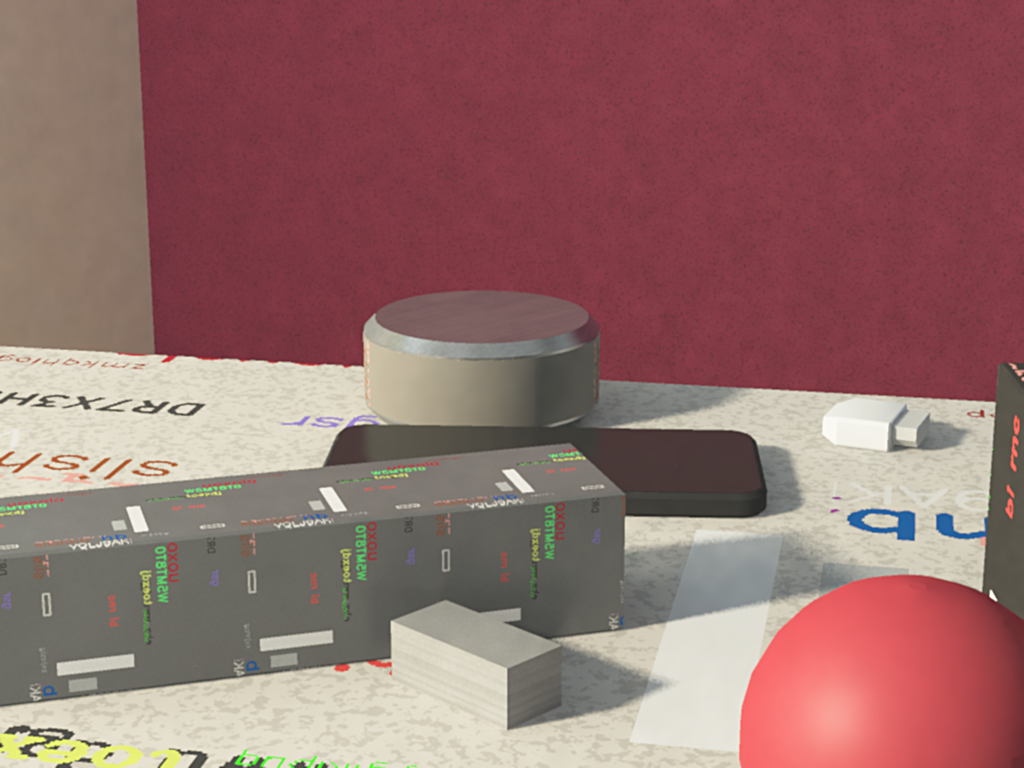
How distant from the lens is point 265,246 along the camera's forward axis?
3.63 m

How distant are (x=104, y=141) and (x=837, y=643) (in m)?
3.37

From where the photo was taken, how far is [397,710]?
0.49 meters

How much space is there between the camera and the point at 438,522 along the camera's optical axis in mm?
509

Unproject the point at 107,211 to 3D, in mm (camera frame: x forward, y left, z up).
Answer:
(3648, 740, 315)

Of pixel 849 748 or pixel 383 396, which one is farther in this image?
pixel 383 396

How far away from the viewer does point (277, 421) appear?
71.3 cm

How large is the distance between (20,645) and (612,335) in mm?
2843

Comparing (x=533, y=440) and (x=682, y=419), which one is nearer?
(x=533, y=440)

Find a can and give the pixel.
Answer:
(482, 360)

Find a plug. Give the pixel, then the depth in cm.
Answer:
[875,425], 67.7 cm

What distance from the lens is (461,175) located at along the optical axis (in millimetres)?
3380

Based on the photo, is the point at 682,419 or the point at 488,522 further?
the point at 682,419

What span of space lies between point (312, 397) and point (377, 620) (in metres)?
0.24

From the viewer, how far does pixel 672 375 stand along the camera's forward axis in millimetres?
3271

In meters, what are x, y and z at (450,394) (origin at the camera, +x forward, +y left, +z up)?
(0.683, 0.021, -0.004)

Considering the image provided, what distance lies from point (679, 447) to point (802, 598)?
11.3 centimetres

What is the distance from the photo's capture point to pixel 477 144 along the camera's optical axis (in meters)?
3.35

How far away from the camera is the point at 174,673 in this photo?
499 mm
